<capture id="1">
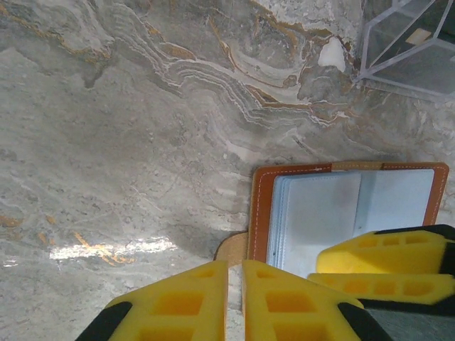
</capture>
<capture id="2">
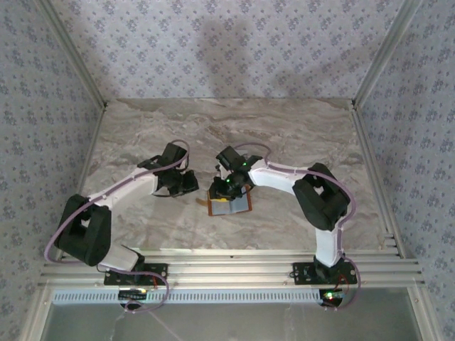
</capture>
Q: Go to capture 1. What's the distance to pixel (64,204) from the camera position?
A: I'd say 12.6 cm.
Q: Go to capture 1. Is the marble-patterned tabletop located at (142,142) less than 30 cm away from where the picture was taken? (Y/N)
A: Y.
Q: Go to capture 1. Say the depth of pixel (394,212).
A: 20.6 cm, roughly.
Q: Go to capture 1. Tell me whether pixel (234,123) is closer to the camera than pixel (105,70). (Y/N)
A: N.
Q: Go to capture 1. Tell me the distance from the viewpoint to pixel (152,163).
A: It's about 13.8 cm away.
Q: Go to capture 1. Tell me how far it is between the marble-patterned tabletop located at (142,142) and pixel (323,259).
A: Just about 11.9 cm.
